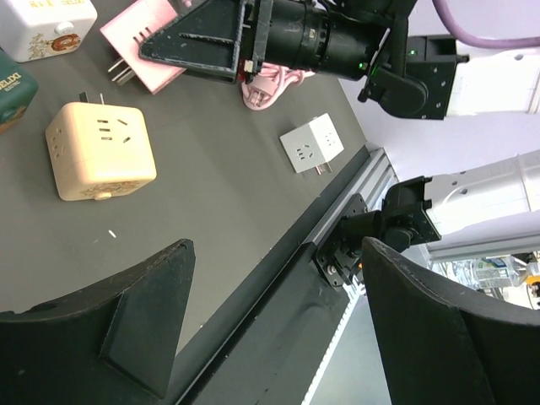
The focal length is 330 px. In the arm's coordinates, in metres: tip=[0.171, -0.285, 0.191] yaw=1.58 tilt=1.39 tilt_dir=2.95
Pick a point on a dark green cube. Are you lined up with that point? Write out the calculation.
Dark green cube: at (18, 84)
Spot straight below the gripper: (116, 290)
Error right in the image: about -0.105 m
Error up in the image: about 0.102 m
Image right, in the arm's axes = (cos(yaw), sin(yaw)) = (cos(1.58), sin(1.58)) = (-0.009, 1.000)
Image up, in the arm's axes = (-sin(yaw), cos(yaw)) = (-1.000, -0.009)
Move = error right * image right + error up * image up = -0.105 * (-0.009, 1.000) + 0.102 * (-1.000, -0.009) = (-0.101, -0.106) m
New position = tip + move = (0.171, -0.285) + (-0.101, -0.106) = (0.070, -0.391) m
Length of the move = sqrt((-0.101)^2 + (-0.106)^2) = 0.146 m
Lined up (within 0.02 m)? 0.146 >= 0.02, so no
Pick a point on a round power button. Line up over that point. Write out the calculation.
Round power button: at (64, 27)
Spot straight below the gripper: (116, 290)
Error right in the image: about -0.093 m
Error up in the image: about 0.168 m
Image right, in the arm's axes = (cos(yaw), sin(yaw)) = (cos(1.58), sin(1.58)) = (-0.009, 1.000)
Image up, in the arm's axes = (-sin(yaw), cos(yaw)) = (-1.000, -0.009)
Move = error right * image right + error up * image up = -0.093 * (-0.009, 1.000) + 0.168 * (-1.000, -0.009) = (-0.167, -0.095) m
New position = tip + move = (0.171, -0.285) + (-0.167, -0.095) = (0.004, -0.380) m
Length of the move = sqrt((-0.167)^2 + (-0.095)^2) = 0.192 m
Already lined up (within 0.02 m)? 0.192 >= 0.02, so no
